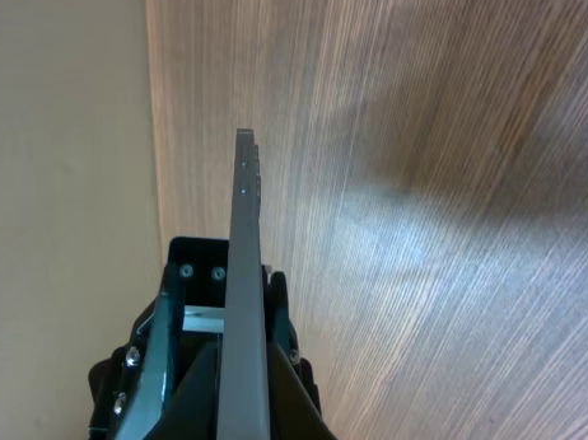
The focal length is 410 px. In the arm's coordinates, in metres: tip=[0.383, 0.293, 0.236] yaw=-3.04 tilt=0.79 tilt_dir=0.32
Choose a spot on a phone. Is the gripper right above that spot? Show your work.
Phone: at (246, 275)
Where the gripper would land: (535, 107)
Error right in the image ≈ -0.010 m
Error up in the image ≈ 0.014 m (measured in the arm's xy plane; from this camera angle, the point appears below the landing spot)
Image right, in the arm's axes = (cos(yaw), sin(yaw)) = (cos(-3.04), sin(-3.04)) = (-0.995, -0.101)
Image up, in the arm's axes = (-sin(yaw), cos(yaw)) = (0.101, -0.995)
Move = error right · image right + error up · image up = -0.010 · (-0.995, -0.101) + 0.014 · (0.101, -0.995) = (0.011, -0.013) m
New position = tip + move = (0.383, 0.293) + (0.011, -0.013) = (0.394, 0.280) m
Distance to move = √(0.011² + (-0.013)²) = 0.017 m
Lined up (within 0.02 m)? 0.017 < 0.02, so yes
